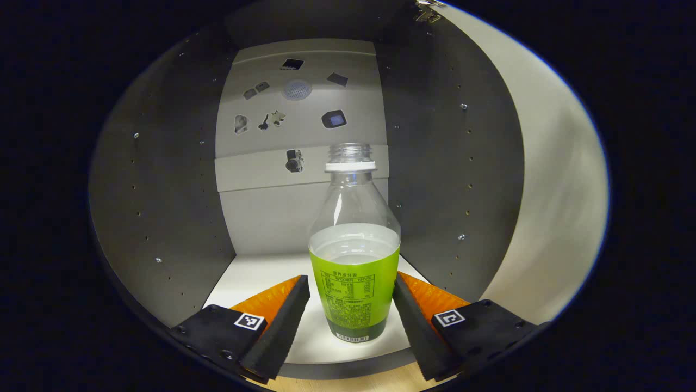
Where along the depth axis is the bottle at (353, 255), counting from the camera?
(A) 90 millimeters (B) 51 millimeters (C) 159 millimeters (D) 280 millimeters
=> (A)
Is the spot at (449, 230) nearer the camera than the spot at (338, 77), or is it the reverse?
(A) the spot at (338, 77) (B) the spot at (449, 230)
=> (B)
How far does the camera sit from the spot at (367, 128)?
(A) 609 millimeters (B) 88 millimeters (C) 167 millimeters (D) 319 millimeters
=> (D)
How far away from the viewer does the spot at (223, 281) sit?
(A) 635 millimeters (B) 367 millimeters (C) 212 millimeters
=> (C)
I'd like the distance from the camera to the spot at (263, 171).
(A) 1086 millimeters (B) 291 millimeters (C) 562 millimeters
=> (B)
